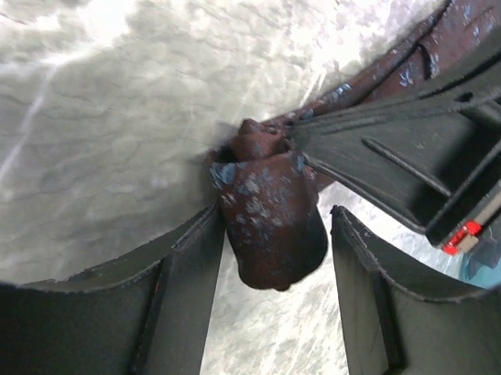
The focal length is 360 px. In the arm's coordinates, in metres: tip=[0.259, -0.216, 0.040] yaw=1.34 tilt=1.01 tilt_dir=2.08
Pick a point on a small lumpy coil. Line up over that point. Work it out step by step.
Small lumpy coil: pixel (270, 221)
Where the gripper would land: (277, 211)
Error right in the picture ≈ -0.012 m
Error up in the picture ≈ 0.001 m
Picture right, in the arm's axes = (cos(yaw), sin(yaw)) = (cos(1.34), sin(1.34)) = (0.229, 0.973)
Picture up, in the arm's axes = (-sin(yaw), cos(yaw)) = (-0.973, 0.229)
Move = error right * picture right + error up * picture up = -0.012 * (0.229, 0.973) + 0.001 * (-0.973, 0.229) = (-0.004, -0.011) m
Target = tip + move = (0.259, -0.216) + (-0.004, -0.011) = (0.255, -0.227) m
Distance to move = sqrt((-0.004)^2 + (-0.011)^2) = 0.012 m
Lined up to begin with (within 0.02 m)? 0.012 < 0.02, so yes
